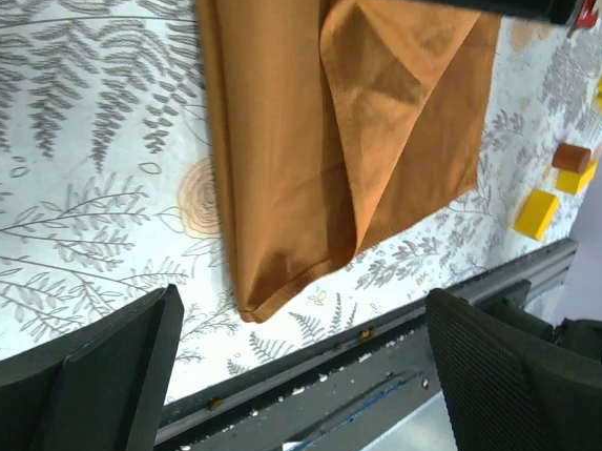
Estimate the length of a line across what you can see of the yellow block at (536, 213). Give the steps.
Physical size ~ 5.2 cm
Endpoints: (526, 236), (547, 192)
Apparent size = sqrt((547 - 526)**2 + (236 - 192)**2) = 49 px
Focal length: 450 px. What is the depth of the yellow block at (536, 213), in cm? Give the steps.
Depth = focal length * physical size / apparent size = 450 * 5.2 / 49 = 47.8 cm
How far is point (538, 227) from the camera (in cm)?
48.9
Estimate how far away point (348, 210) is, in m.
0.273
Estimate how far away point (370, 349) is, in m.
0.375
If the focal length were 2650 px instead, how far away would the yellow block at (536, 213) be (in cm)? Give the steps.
Depth = focal length * physical size / apparent size = 2650 * 5.2 / 49 = 281.2 cm
